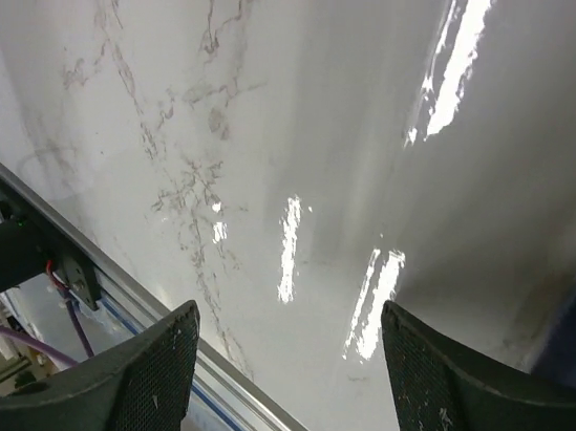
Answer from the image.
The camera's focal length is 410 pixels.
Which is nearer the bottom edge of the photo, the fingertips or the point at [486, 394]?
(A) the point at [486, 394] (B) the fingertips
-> A
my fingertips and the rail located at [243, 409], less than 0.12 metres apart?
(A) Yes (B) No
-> B
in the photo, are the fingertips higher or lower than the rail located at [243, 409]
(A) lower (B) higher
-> B
